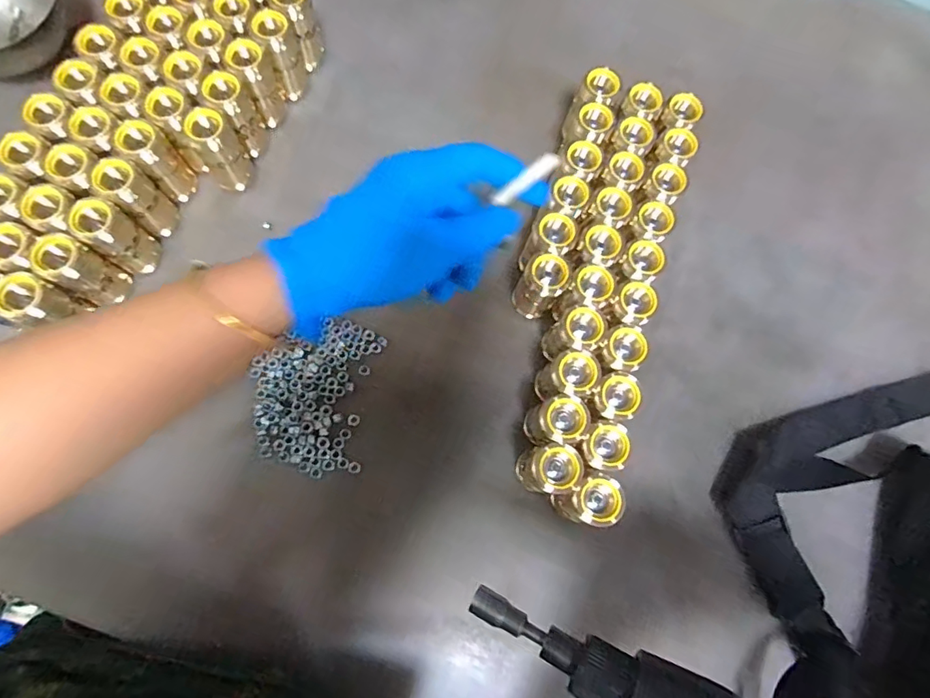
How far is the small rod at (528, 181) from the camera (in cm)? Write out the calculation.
Edges: (493, 205), (558, 155)
Real size ≈ 4.4 cm
Apparent size = √((558 - 493)² + (205 - 155)²) = 82 px
Focal length ≈ 490 px
Depth = focal length × real size / apparent size = 490 × 4.4 / 82 = 26.3 cm
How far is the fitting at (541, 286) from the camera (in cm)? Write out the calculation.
Edges: (560, 257), (520, 313)
Real size ≈ 5.1 cm
Apparent size = √((560 - 520)² + (313 - 257)²) = 69 px
Depth = focal length × real size / apparent size = 490 × 5.1 / 69 = 36.2 cm
